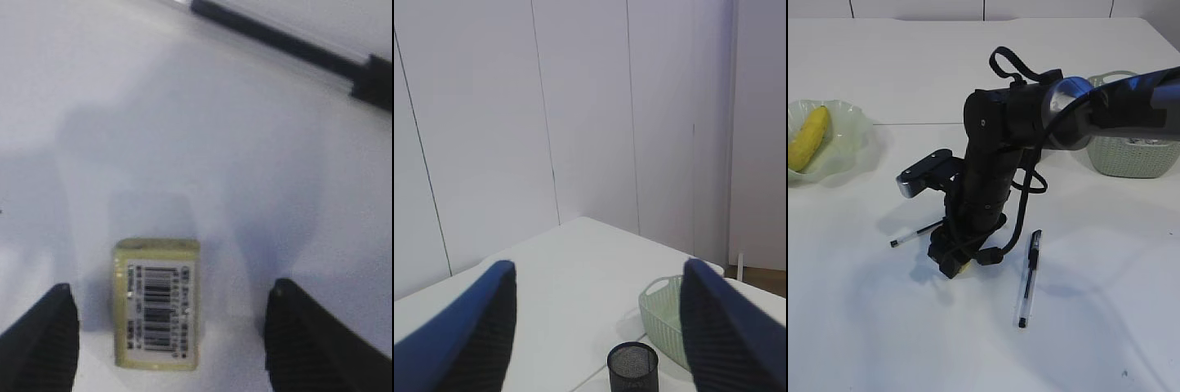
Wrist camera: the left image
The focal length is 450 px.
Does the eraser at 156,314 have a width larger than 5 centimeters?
No
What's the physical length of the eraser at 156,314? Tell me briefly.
I'd say 3.4 centimeters.
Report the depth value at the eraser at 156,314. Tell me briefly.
The camera is 11.3 centimeters from the eraser at 156,314.
